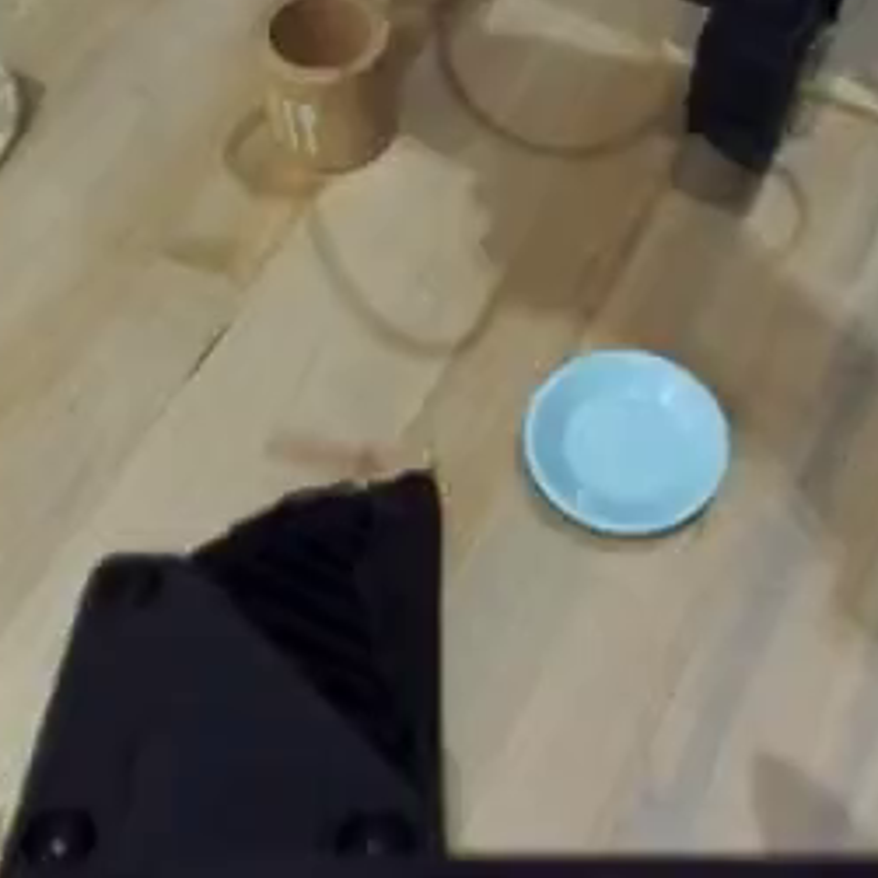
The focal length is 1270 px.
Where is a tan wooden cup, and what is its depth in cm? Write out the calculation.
Position in the image: (330, 106)
Edges: (267, 83), (390, 83)
Apparent size = 390 - 267 = 123 px
True size: about 5.1 cm
Distance = focal length * true size / apparent size = 1270 * 5.1 / 123 = 52.7 cm
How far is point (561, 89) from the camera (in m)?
0.595
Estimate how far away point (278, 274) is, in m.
0.547
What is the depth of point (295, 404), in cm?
51.5
